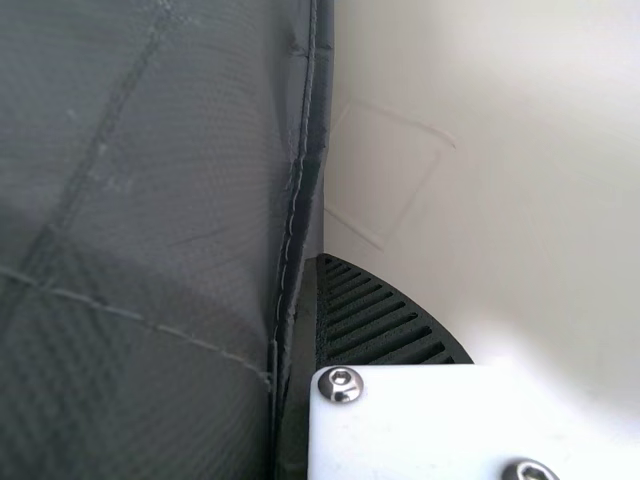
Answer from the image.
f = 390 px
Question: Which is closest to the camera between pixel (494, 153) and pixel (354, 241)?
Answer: pixel (494, 153)

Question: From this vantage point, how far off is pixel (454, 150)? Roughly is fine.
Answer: 15 centimeters

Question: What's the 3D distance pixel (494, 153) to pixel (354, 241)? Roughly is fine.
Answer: 7 centimeters

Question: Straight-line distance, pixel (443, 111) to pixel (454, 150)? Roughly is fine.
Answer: 2 centimeters

